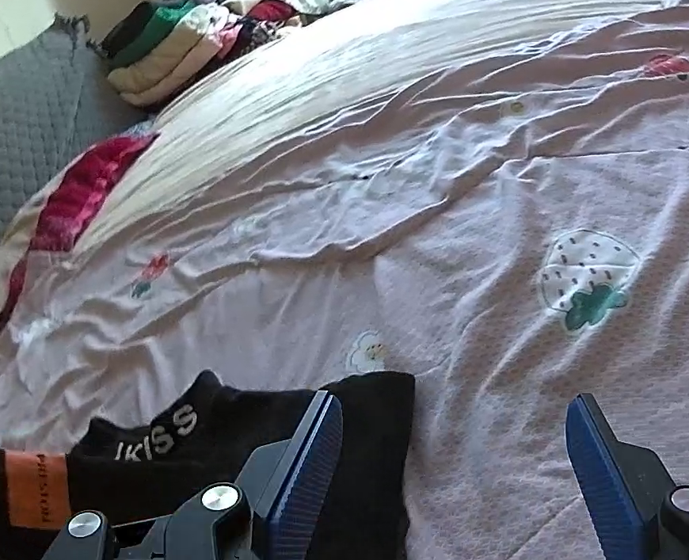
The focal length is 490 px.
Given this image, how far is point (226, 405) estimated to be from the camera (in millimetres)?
306

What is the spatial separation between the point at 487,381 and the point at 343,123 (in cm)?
41.0

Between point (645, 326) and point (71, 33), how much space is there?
82.79 inches

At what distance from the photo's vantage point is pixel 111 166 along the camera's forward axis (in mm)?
1102

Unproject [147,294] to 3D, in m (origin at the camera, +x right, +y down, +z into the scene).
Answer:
(-0.226, 0.015, 0.522)

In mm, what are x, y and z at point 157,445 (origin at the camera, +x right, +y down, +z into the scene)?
(-138, 114, 315)

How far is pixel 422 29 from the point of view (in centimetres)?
79.7

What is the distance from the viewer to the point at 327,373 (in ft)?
0.984

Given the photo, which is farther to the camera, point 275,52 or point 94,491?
point 275,52

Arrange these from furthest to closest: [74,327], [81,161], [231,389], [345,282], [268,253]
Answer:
1. [81,161]
2. [74,327]
3. [268,253]
4. [345,282]
5. [231,389]

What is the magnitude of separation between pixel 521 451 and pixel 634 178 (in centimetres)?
19.7

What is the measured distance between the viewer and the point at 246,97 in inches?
40.77

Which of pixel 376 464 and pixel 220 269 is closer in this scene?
pixel 376 464

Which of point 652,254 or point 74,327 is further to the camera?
point 74,327

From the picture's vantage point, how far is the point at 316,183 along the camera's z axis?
493 millimetres

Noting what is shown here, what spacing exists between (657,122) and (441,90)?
246 millimetres

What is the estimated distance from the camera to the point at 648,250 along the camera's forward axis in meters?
0.220

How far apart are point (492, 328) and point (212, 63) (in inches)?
70.49

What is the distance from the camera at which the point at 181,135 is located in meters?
1.077

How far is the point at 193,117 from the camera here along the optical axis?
1189mm

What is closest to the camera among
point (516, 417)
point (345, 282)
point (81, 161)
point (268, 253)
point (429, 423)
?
point (516, 417)

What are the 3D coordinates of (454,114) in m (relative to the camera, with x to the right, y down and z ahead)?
(0.104, -0.165, 0.453)

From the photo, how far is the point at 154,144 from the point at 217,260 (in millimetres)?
862
